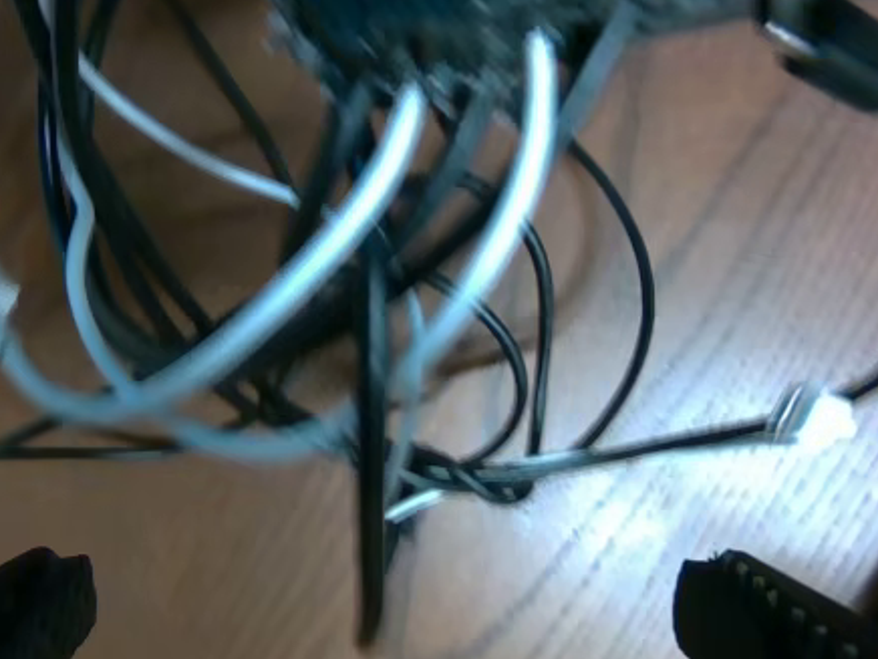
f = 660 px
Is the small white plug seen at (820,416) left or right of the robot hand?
To center on the small white plug seen at (820,416), the arm must translate right.

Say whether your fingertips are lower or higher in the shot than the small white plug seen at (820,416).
The fingertips are lower in the shot.

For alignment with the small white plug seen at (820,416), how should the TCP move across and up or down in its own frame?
To center the small white plug seen at (820,416) on the tool axis, the gripper moves 18 cm to the right and 7 cm down.

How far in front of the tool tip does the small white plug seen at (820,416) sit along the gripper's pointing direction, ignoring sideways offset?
The along-axis distance from the fingertips to the small white plug seen at (820,416) works out to 17 cm.

